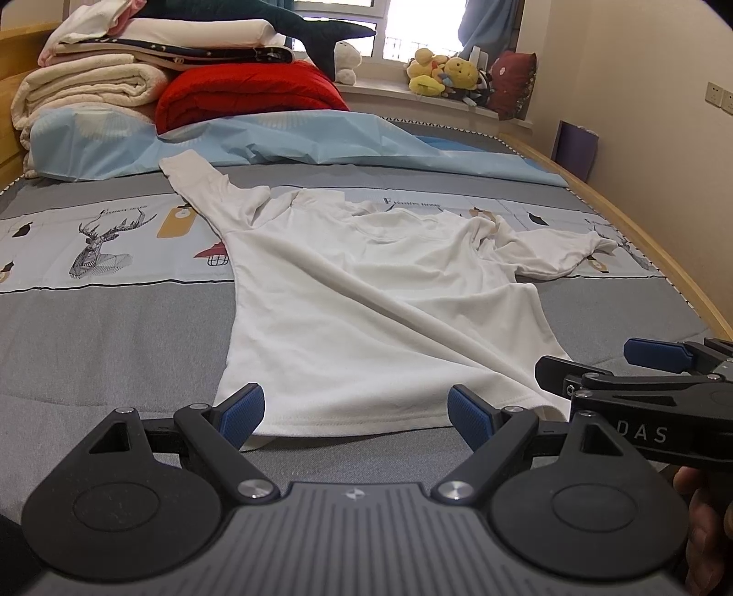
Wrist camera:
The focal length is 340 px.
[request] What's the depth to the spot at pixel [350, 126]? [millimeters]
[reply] Somewhere near 745 mm.
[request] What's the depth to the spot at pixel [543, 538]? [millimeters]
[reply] Somewhere near 47 mm.
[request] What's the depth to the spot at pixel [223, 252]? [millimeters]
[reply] Somewhere near 434 mm.
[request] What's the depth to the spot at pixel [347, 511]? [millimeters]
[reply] Somewhere near 59 mm.
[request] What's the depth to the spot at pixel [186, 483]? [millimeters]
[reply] Somewhere near 60 mm.
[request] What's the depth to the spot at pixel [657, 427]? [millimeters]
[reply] Somewhere near 99 mm.
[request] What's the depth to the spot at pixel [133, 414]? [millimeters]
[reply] The spot at pixel [133, 414] sits about 87 mm away.
